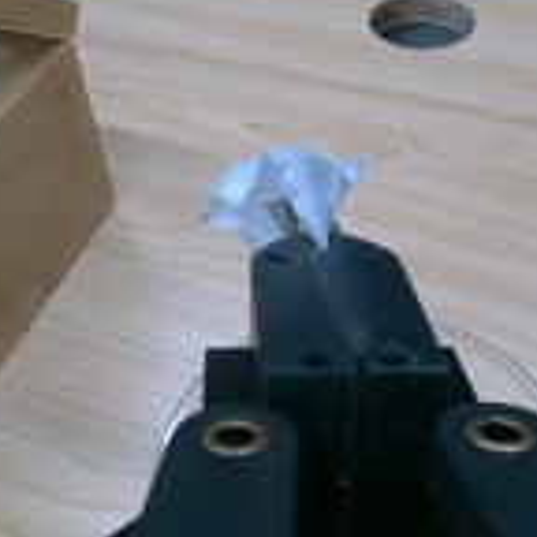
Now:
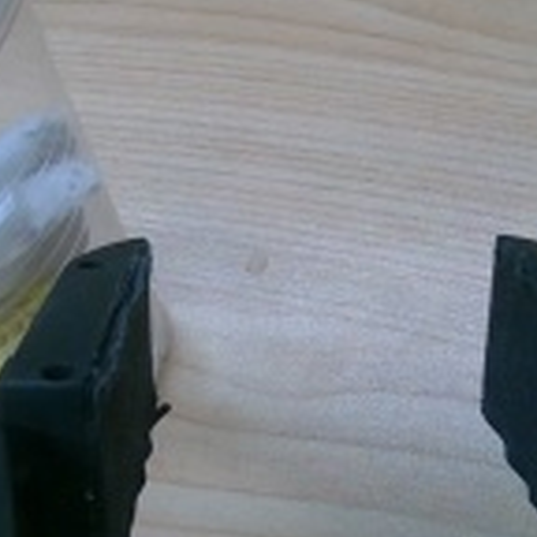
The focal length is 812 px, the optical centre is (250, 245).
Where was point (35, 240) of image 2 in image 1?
out of view
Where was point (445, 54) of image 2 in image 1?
out of view
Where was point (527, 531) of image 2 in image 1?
out of view
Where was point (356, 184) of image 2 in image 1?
out of view
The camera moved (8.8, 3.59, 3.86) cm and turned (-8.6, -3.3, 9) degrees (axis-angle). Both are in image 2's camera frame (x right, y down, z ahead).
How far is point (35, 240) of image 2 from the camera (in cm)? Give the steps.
Match in image 1: out of view, so can't triangulate
Estimated depth ≈ 13.3 cm
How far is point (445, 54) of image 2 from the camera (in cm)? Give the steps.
Match in image 1: out of view, so can't triangulate
Estimated depth ≈ 19.8 cm
